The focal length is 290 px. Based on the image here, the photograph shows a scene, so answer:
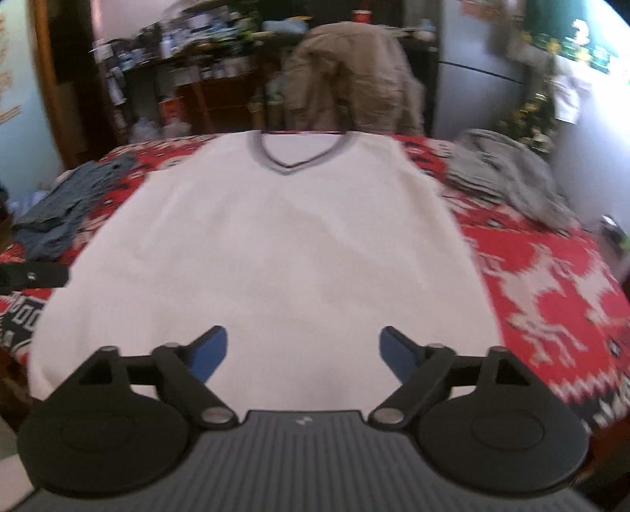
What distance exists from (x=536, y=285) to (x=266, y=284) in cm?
27.2

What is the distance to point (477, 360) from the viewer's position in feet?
0.247

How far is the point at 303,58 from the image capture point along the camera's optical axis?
0.945 metres

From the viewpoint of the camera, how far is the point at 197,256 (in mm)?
276

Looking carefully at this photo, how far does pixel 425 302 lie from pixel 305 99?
1095 millimetres

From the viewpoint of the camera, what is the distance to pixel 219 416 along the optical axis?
2.18 inches

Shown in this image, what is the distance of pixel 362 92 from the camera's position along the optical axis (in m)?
0.924

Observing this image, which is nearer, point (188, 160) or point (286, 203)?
point (286, 203)

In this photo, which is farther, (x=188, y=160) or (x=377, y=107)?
(x=377, y=107)

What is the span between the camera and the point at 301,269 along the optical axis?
0.257 m

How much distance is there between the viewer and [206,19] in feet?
4.803

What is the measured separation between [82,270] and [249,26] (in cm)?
181.7

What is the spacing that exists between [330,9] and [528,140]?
1.383 m

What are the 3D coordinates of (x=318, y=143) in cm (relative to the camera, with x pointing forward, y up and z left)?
(49.1, 20.7, -2.7)

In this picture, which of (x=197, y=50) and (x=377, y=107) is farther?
(x=197, y=50)

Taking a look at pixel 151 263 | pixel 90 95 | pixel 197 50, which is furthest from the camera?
pixel 90 95

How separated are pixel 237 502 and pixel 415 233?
29.3cm

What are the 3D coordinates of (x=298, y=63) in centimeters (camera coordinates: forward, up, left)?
(96.5, 77.1, 2.0)

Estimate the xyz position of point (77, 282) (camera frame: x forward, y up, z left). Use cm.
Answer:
(25.1, -2.5, 24.9)

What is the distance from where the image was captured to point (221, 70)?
1.565 m

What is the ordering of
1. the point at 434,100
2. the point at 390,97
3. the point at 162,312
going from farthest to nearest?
the point at 434,100
the point at 390,97
the point at 162,312

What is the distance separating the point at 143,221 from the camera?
32.5 cm

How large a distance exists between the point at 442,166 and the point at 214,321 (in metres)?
0.413
